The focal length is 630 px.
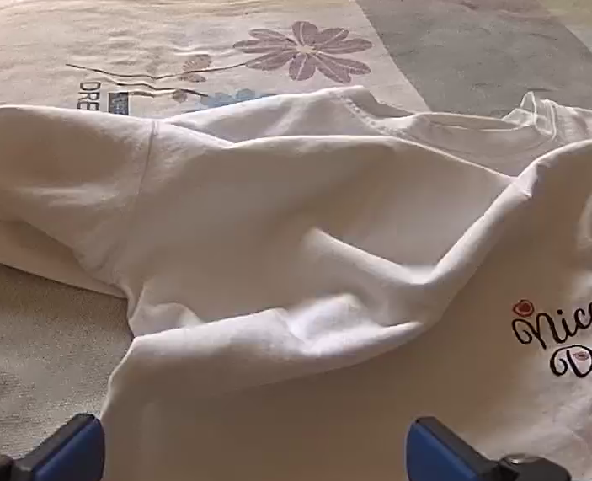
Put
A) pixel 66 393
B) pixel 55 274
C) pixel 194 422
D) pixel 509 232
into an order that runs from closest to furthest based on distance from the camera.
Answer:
1. pixel 194 422
2. pixel 66 393
3. pixel 55 274
4. pixel 509 232

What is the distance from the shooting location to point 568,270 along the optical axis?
0.324 meters

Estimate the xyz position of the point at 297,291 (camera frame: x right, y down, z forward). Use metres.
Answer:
(0.001, 0.023, 0.283)

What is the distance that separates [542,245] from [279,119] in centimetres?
17.6

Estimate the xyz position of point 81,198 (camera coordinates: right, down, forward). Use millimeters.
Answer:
(-102, -21, 286)

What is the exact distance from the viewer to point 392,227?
1.010ft

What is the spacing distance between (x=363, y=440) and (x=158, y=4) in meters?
0.426

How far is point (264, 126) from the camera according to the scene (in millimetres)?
385

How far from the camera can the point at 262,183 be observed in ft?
0.985

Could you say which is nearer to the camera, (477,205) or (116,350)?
(116,350)

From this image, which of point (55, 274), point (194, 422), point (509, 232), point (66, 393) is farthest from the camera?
point (509, 232)

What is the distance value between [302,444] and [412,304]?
75 mm

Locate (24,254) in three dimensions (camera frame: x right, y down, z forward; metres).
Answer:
(-0.130, 0.006, 0.282)

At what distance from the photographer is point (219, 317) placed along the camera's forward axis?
0.277 meters

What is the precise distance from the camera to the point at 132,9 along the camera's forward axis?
0.507 meters

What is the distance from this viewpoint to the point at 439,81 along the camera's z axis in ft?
1.539

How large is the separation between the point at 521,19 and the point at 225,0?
11.81 inches

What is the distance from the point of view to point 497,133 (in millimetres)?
381

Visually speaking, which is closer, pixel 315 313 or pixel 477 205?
pixel 315 313

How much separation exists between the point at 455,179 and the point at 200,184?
0.136 metres

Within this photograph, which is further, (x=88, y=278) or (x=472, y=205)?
(x=472, y=205)

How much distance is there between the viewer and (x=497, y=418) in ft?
0.842

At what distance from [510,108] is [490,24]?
0.520ft
